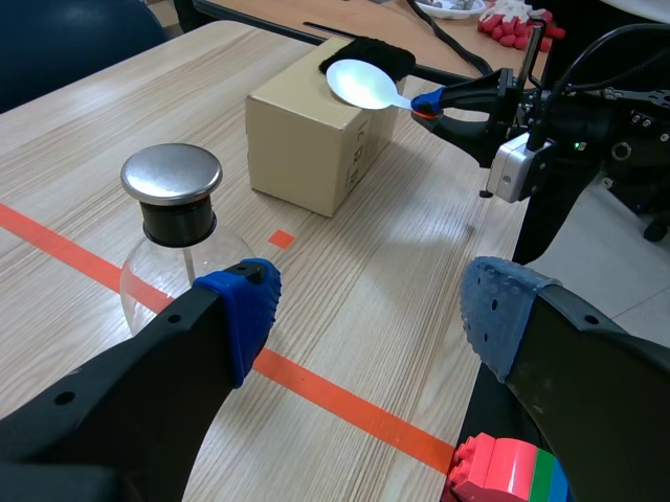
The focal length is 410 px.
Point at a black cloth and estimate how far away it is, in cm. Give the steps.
Location: (369, 50)
Edges: (335, 54), (415, 63)
Size in the image = √((415 - 335)² + (63 - 54)²) = 81 px
Physical size ≈ 8.4 cm
Distance from the camera = focal length × physical size / size in the image = 410 × 8.4 / 81 = 42.5 cm
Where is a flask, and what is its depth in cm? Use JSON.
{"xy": [173, 224], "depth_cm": 21.7}
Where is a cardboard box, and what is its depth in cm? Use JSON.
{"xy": [305, 137], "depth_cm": 37.0}
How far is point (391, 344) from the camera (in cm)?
33.1
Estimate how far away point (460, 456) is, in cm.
26.7
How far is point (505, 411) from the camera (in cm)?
30.8
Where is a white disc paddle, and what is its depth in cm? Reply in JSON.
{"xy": [356, 83], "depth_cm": 38.4}
